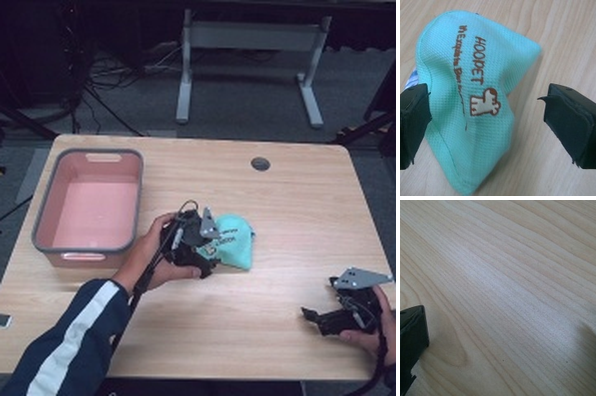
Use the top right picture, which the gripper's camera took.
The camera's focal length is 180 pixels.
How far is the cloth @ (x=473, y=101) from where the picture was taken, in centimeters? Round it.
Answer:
14 cm
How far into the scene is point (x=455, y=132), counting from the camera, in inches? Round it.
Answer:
7 in
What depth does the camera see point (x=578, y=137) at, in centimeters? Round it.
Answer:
8 cm
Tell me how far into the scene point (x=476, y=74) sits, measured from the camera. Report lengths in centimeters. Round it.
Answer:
14 cm
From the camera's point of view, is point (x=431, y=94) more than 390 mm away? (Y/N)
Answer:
N
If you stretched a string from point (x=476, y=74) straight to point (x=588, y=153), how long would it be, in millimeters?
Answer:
91 mm
